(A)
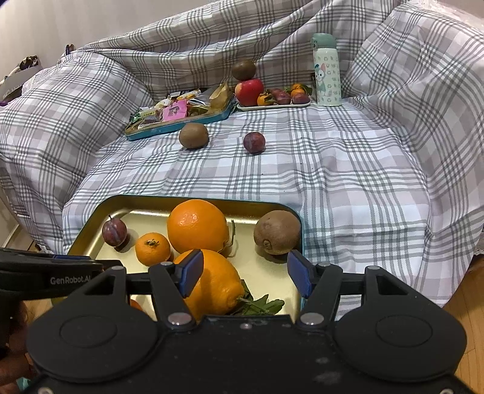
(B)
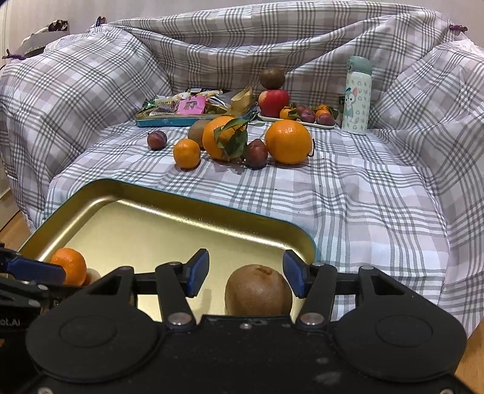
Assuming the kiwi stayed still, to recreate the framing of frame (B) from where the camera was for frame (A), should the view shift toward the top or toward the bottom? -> Toward the bottom
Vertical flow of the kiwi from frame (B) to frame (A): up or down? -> Down
